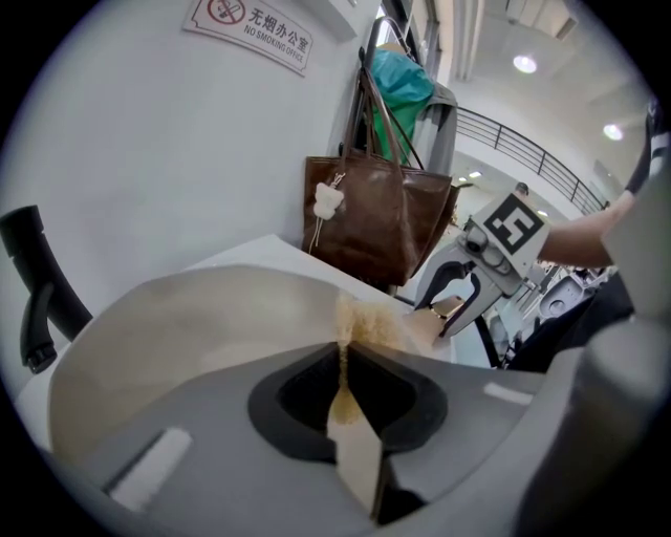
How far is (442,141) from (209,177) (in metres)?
0.662

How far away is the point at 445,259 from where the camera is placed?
0.668 feet

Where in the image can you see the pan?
(189, 325)

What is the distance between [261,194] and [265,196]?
12 millimetres

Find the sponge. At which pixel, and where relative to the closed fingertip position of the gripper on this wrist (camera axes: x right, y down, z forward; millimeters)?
(362, 325), offset (12, -8, 8)

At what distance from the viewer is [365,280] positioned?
420 mm

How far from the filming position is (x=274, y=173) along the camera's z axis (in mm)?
298

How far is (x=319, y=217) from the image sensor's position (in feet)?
1.237

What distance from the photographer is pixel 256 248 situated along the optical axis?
30.6cm

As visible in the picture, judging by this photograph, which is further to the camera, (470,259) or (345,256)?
(345,256)

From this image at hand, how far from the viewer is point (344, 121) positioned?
328mm

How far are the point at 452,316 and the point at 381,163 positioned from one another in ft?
1.116

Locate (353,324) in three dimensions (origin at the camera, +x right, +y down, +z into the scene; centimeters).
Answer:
(1.3, 4.4, 11.7)

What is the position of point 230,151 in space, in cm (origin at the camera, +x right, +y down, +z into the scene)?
(-17.9, -19.6, 20.0)

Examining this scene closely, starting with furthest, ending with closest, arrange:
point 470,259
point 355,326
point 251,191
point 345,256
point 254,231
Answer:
1. point 345,256
2. point 254,231
3. point 251,191
4. point 470,259
5. point 355,326

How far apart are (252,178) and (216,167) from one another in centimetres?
7.5

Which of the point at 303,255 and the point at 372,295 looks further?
the point at 303,255

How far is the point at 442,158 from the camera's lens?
415mm

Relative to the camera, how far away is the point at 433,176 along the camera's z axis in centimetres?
27.8
